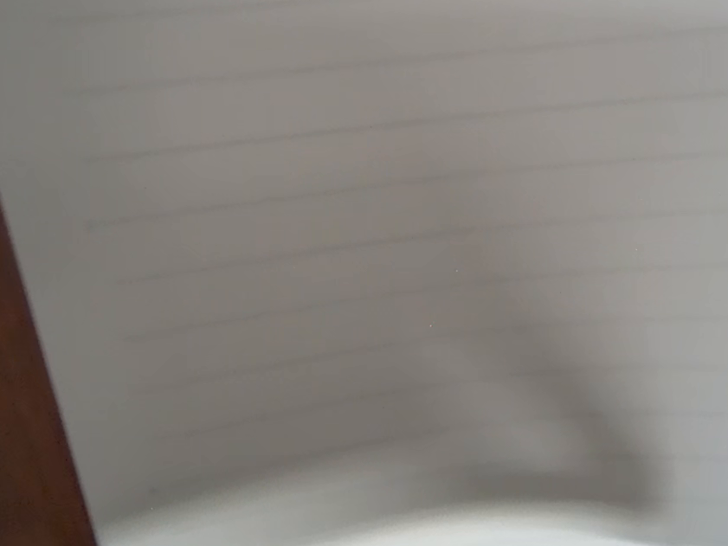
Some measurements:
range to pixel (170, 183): 0.08 meters
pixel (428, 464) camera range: 0.10 meters
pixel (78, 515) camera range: 0.10 meters
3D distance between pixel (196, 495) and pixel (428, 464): 0.04 meters
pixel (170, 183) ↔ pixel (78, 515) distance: 0.05 meters
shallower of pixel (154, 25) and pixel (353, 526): pixel (154, 25)
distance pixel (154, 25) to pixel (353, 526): 0.08 meters
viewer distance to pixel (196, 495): 0.10 meters
